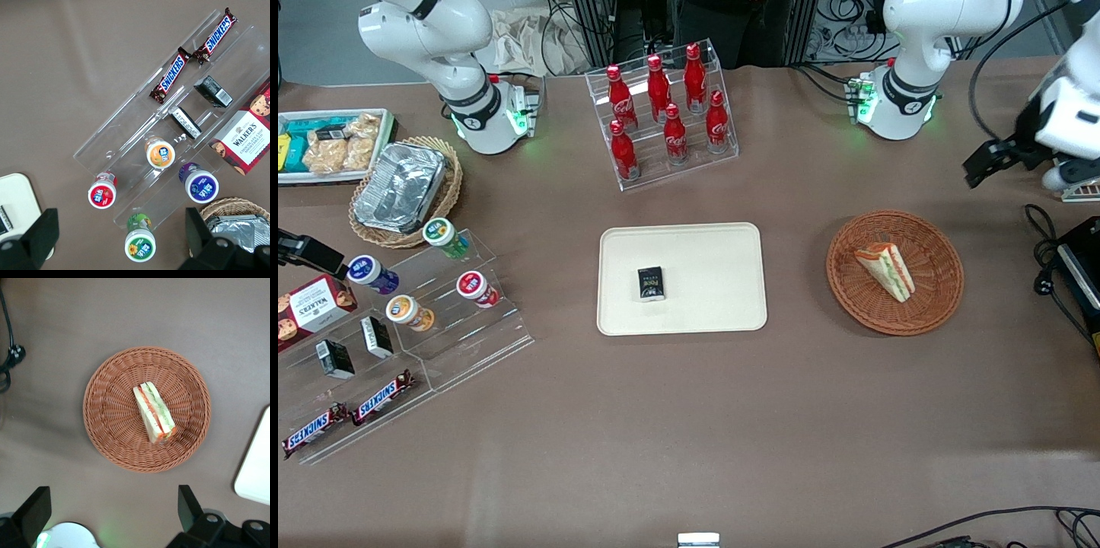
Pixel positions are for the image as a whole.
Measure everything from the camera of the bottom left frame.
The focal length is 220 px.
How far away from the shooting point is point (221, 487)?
22.82 inches

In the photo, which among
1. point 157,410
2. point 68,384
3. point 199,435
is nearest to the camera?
point 157,410

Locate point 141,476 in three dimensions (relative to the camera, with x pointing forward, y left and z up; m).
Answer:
(0.587, -0.018, -0.173)

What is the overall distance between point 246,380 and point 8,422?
24.29 inches

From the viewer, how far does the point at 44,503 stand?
13.9cm

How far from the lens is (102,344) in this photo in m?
0.530

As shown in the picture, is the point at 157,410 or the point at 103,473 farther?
the point at 103,473

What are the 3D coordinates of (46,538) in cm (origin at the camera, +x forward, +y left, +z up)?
(58.2, 23.5, -33.6)

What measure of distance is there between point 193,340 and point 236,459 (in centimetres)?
32.6

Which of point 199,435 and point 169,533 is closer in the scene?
point 199,435

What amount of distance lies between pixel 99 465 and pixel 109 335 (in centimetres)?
33.2

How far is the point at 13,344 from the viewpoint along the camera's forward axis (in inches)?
21.17

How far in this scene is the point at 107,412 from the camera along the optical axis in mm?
546

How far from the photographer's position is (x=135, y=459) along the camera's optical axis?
0.539m

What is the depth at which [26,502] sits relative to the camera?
123 mm

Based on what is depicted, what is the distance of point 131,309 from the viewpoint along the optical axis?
0.512 meters

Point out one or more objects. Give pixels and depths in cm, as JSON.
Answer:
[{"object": "sandwich", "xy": [154, 412], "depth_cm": 45.4}, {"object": "round reddish-brown wicker basket", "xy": [109, 430], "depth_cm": 55.2}]

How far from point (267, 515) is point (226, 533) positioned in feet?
2.072
